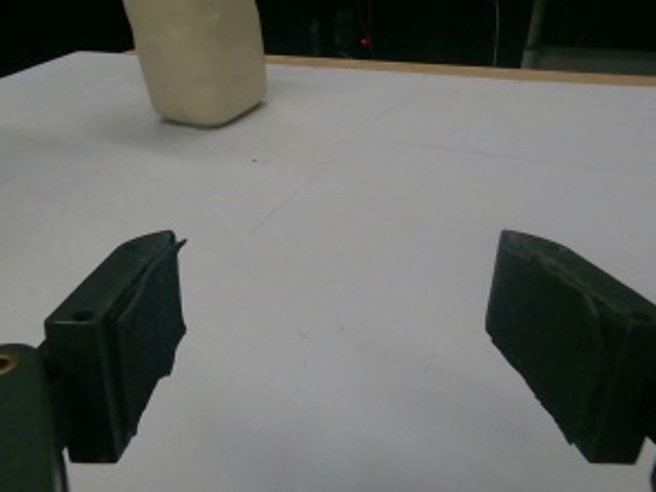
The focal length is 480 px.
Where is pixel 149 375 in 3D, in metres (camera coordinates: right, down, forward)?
(-0.031, 0.023, 0.081)

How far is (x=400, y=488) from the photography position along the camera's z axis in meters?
0.142

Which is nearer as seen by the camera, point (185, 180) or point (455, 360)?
point (455, 360)

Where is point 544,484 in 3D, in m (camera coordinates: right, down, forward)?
(0.062, 0.069, 0.142)

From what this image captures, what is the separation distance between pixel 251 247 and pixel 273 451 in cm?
11.3

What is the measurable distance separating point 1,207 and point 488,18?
153.2 cm

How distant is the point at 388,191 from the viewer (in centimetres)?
28.0

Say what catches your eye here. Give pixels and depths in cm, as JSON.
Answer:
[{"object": "cup", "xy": [198, 52], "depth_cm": 34.0}]

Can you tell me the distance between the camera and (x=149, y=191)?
0.299 m

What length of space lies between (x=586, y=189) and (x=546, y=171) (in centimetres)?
2.5

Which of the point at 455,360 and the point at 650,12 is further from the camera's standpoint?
the point at 650,12

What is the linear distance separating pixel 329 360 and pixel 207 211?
5.20 inches

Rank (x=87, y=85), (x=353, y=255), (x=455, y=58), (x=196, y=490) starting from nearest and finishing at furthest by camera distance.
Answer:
(x=196, y=490) < (x=353, y=255) < (x=87, y=85) < (x=455, y=58)

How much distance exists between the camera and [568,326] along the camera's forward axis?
0.271 ft

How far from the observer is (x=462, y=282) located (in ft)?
0.701

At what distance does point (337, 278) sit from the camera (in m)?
0.220

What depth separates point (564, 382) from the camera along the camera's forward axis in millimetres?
85

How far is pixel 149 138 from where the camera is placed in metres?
0.374
